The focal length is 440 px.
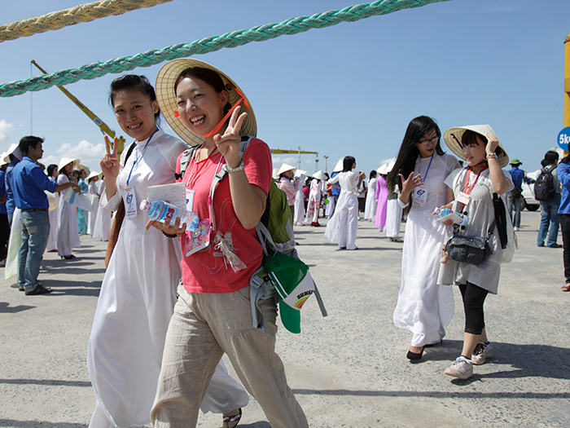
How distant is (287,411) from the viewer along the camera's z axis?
1821 mm

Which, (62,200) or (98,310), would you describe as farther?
(62,200)

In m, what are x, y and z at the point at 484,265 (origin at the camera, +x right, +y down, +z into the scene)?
(1.45, 0.37, 3.20)

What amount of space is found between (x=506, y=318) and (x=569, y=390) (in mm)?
1664

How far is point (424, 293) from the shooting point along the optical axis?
3.50 meters

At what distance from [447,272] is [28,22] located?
3.08 m

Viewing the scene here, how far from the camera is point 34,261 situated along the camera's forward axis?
6.05 metres

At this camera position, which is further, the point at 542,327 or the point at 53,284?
the point at 53,284

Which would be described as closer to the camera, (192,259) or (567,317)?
(192,259)

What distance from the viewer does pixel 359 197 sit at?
1909cm

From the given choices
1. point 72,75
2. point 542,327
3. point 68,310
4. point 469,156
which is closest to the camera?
point 72,75

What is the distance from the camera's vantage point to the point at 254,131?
7.00 ft

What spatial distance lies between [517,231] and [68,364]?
1401 centimetres

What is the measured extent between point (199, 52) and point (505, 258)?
2.60m

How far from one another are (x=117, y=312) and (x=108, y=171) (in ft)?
2.73

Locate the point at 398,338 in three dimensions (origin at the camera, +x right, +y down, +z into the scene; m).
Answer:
(1.03, 1.13, 3.99)

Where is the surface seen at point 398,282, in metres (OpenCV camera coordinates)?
(1.65, 0.99, 6.35)

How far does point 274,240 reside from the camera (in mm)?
1949

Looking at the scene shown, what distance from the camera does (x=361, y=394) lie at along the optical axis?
2.89 m

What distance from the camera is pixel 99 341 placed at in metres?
2.30

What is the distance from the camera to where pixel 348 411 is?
2682 millimetres

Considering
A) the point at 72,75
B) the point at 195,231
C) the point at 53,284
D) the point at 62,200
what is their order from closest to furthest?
the point at 195,231, the point at 72,75, the point at 53,284, the point at 62,200

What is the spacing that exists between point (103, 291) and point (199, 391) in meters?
0.85
